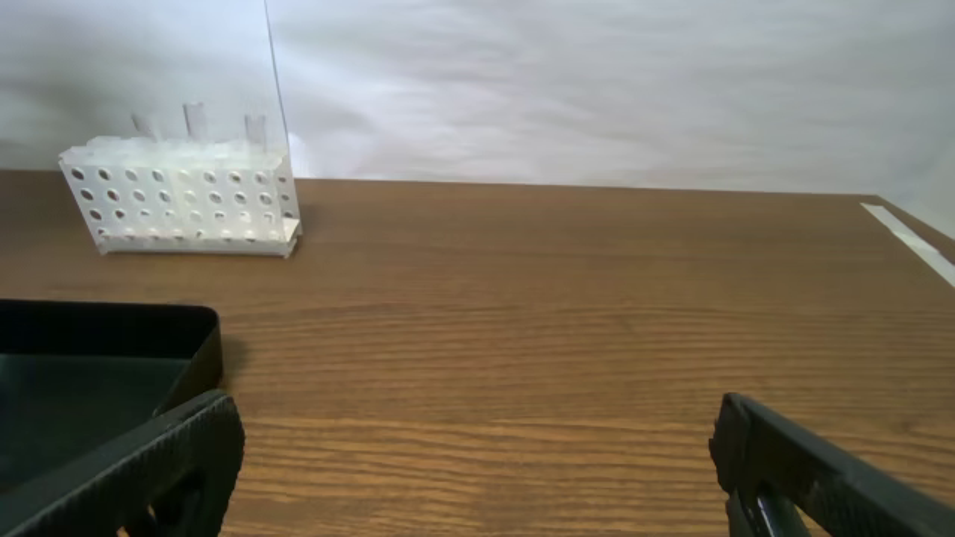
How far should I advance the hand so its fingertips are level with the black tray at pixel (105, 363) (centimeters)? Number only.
15.6

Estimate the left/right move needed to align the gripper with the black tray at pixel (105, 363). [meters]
left by 0.265

